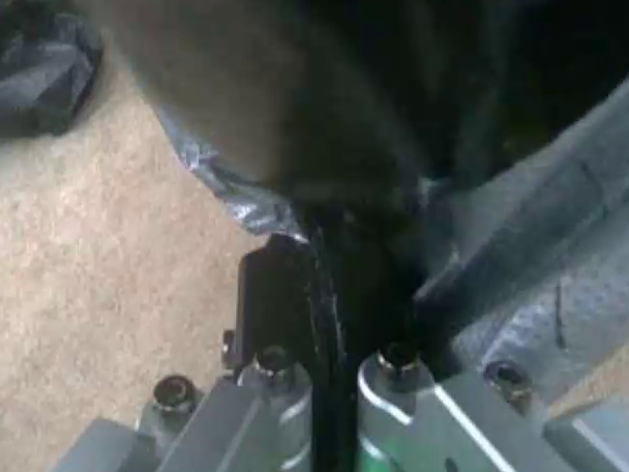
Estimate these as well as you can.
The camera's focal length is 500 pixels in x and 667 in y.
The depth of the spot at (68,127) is 68.1 cm.
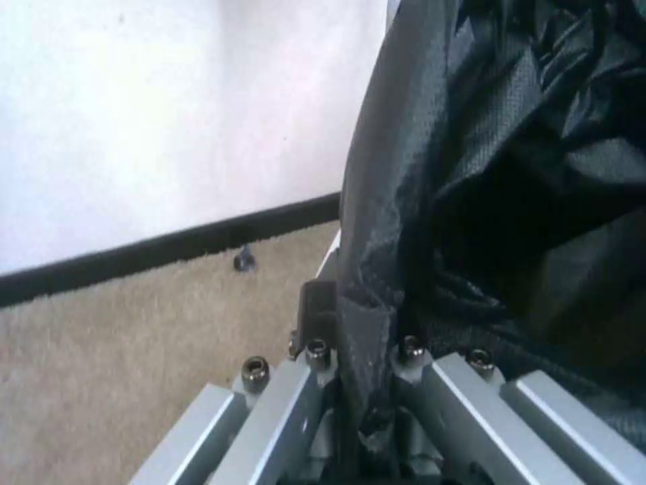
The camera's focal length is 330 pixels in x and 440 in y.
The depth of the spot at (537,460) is 6.3 cm.
